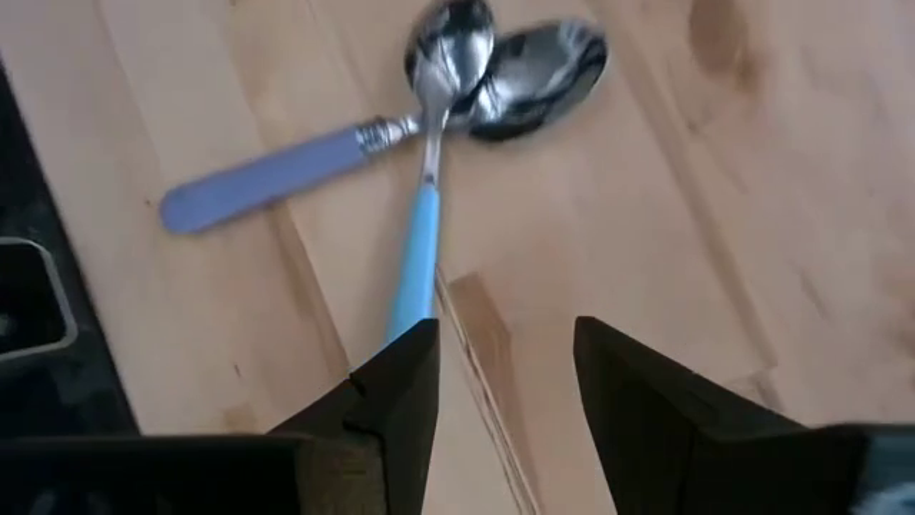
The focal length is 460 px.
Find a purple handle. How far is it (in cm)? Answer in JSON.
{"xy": [208, 200], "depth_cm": 16.5}
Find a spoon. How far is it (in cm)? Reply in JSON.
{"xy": [519, 99], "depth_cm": 14.4}
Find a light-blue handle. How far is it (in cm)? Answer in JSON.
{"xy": [415, 301], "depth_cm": 15.1}
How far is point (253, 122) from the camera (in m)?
0.167
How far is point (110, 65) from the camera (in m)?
0.177
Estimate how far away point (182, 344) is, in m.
0.175
